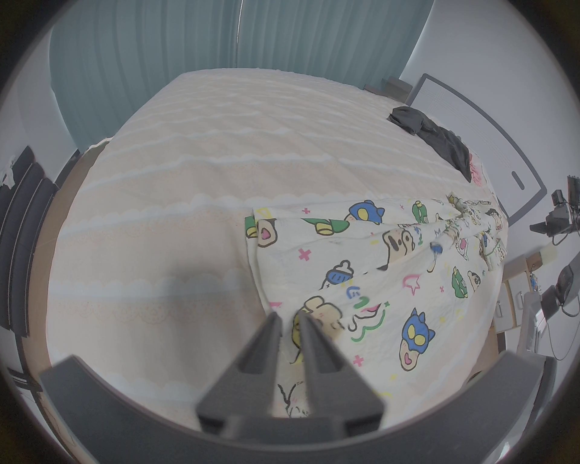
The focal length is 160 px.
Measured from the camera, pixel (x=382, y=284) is 0.103 metres away.
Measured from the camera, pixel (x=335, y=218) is 0.144 metres away.
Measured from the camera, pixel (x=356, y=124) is 0.338 metres away.
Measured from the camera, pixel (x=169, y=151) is 0.174 metres away.
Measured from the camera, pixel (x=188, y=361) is 0.074 metres away.
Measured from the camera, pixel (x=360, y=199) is 0.181 metres away.
